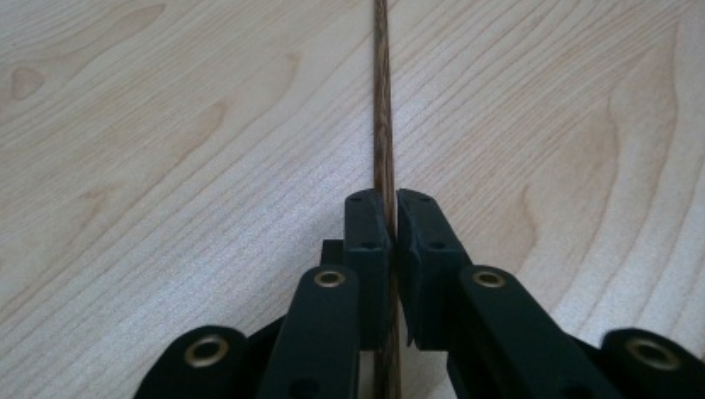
the surface at 255,231 z distance from camera ... 11.3 centimeters
the surface at 11,330 distance from lens ... 10.0 centimeters
the surface at 11,330 → the surface at 94,374 length ... 2.8 centimeters
the surface at 26,82 vs the surface at 146,241 nearer ... the surface at 146,241
camera-nearest of the surface at 440,355 and the surface at 46,172 ... the surface at 440,355
the surface at 94,374 z distance from camera ... 9.7 centimeters
